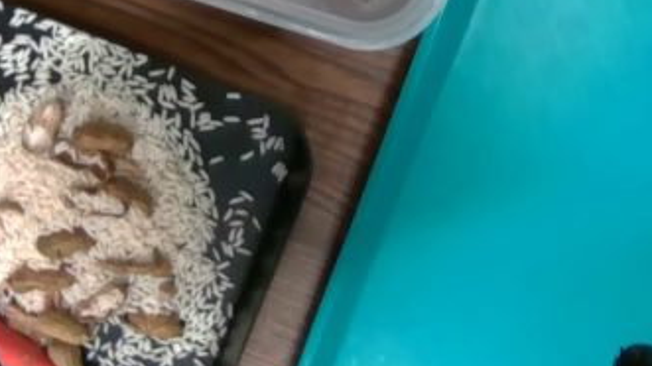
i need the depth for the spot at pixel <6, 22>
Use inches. 10.2 inches
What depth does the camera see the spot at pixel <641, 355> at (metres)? 0.092 metres
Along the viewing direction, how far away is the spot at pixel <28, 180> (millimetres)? 272 millimetres
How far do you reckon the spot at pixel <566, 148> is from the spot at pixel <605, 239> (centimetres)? 4.3 centimetres
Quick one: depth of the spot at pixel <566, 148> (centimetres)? 26.3 centimetres
